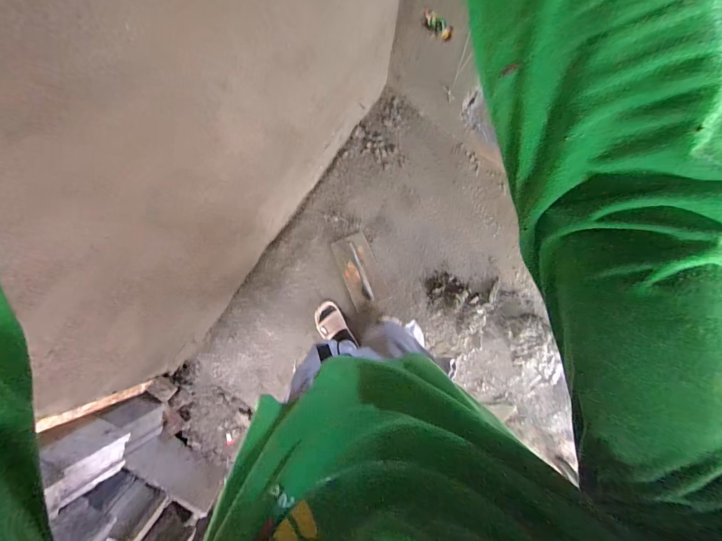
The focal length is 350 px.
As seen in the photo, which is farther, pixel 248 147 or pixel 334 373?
pixel 248 147

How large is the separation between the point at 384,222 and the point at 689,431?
135.3 centimetres

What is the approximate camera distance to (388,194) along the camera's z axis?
147.7 cm

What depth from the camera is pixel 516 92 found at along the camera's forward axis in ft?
0.54

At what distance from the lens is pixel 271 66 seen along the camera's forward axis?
2.366 feet

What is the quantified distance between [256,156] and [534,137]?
2.832 feet

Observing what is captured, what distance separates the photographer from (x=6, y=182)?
0.42 m

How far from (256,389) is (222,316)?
318 millimetres

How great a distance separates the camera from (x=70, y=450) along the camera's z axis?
937 mm

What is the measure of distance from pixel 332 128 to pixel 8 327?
4.017ft

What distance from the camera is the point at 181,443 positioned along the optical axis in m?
1.31

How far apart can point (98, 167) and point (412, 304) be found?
1124mm

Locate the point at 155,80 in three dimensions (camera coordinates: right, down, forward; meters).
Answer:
(-0.308, -0.285, 0.522)

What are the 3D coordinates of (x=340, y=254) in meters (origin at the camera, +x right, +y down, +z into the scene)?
(-0.086, -0.065, 1.442)

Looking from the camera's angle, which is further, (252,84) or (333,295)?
(333,295)

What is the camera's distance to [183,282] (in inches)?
38.23

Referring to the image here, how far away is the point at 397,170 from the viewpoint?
148.1cm

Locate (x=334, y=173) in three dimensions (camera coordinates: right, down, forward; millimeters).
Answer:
(-110, -410, 1472)

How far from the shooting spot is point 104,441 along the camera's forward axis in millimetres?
1013

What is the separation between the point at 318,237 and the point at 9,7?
114.0 cm

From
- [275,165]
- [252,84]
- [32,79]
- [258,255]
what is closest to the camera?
[32,79]

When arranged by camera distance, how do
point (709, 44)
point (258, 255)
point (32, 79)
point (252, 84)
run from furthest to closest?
point (258, 255) > point (252, 84) > point (32, 79) > point (709, 44)
